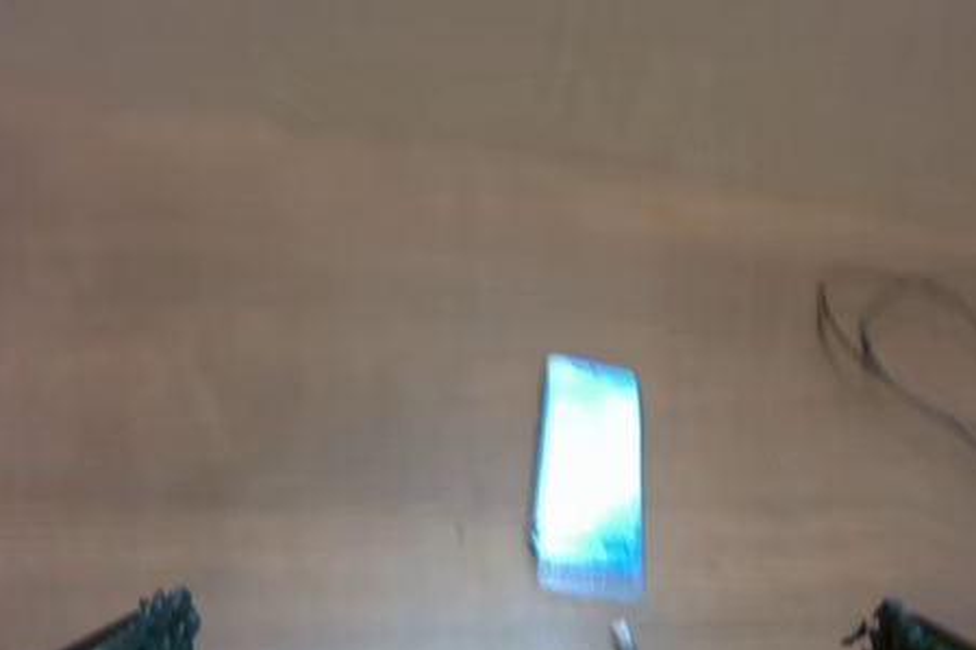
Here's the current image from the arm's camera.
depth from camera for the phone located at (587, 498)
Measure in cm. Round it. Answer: I'd estimate 49 centimeters.
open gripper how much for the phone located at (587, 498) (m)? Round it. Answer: Looks like 0.08 meters.
